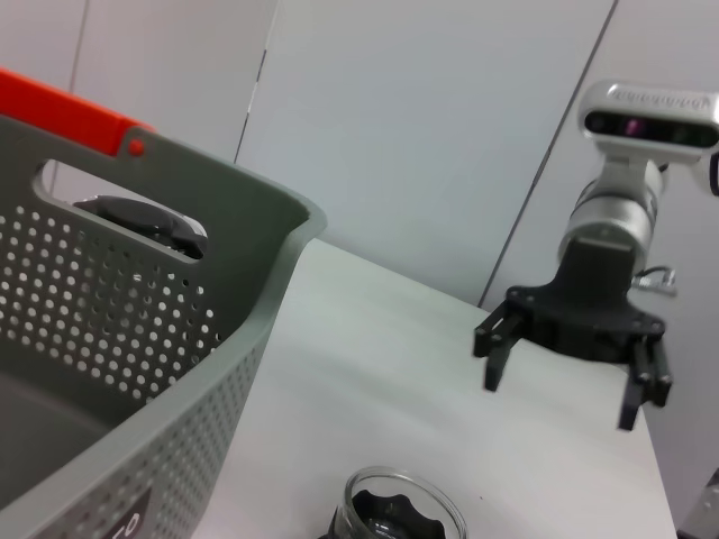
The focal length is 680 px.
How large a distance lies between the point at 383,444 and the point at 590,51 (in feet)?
1.686

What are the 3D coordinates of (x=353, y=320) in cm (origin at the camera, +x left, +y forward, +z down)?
(-0.1, 71.2, 4.9)

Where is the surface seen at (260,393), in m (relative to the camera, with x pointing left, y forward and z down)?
(0.072, 0.531, 0.093)

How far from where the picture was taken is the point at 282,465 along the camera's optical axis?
1.516ft

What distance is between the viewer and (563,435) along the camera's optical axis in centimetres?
63.7

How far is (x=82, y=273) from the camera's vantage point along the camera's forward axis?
1.361 ft

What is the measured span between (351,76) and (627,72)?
1.043 ft

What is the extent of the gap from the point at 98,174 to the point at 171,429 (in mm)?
210

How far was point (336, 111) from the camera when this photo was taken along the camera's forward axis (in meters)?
0.867

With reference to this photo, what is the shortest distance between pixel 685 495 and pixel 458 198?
482mm

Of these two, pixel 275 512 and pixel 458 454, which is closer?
pixel 275 512

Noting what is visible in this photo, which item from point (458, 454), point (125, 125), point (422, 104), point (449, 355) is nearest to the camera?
point (125, 125)

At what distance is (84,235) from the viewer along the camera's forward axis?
413mm

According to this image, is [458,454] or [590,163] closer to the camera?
[458,454]

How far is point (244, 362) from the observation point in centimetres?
31.1

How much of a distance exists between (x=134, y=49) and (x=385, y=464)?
422 mm

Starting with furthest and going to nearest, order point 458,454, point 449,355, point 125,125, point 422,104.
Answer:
point 422,104 → point 449,355 → point 458,454 → point 125,125

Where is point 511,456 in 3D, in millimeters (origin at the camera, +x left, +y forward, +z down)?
(-132, 570, 152)

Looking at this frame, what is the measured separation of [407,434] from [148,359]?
227mm

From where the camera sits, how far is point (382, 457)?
20.02 inches

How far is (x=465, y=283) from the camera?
88.9cm

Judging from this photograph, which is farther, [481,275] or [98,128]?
[481,275]

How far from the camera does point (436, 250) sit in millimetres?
886
